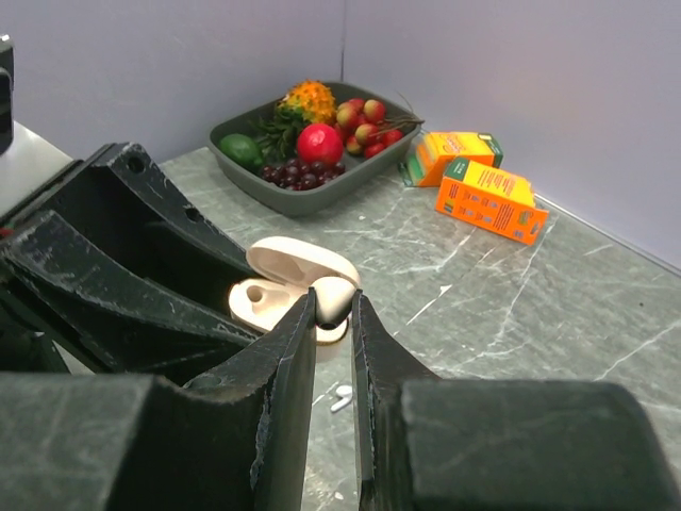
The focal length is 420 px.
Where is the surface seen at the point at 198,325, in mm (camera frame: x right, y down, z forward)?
(-61, 29, 170)

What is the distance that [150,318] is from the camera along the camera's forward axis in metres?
0.163

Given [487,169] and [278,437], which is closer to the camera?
[278,437]

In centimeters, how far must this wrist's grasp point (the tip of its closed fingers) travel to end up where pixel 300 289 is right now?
4.5

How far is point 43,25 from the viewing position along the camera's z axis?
539 millimetres

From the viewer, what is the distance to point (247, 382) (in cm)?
7.5

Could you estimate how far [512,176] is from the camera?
65.0 centimetres

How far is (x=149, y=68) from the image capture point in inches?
26.02

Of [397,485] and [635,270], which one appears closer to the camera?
[397,485]

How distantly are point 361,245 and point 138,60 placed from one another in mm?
450

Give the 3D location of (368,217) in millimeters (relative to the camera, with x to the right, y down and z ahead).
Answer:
(32, -56, 666)

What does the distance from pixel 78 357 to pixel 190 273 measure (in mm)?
59

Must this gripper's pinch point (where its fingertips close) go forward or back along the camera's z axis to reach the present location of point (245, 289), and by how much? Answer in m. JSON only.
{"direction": "forward", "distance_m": 0.036}

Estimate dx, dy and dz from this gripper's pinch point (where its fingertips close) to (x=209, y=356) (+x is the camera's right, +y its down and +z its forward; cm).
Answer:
(-5.5, 2.6, 3.2)

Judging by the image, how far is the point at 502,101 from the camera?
728 mm

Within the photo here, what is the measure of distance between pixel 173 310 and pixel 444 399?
0.518 feet

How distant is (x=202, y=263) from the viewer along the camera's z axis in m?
0.198

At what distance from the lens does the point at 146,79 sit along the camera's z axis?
66.6 centimetres

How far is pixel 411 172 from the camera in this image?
748 millimetres

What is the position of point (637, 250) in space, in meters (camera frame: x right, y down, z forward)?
(0.466, -0.004, 0.666)

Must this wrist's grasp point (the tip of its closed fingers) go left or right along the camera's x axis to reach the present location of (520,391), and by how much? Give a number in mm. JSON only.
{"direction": "right", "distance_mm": 19}

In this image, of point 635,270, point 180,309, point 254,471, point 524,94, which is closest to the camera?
point 254,471

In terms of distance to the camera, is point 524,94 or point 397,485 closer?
point 397,485

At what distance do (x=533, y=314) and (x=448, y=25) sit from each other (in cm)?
51.8

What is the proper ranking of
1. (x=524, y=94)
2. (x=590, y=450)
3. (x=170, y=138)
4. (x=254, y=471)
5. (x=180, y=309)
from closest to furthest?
(x=590, y=450), (x=254, y=471), (x=180, y=309), (x=524, y=94), (x=170, y=138)

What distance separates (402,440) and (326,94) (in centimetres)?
78.7

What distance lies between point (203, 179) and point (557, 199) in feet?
2.027
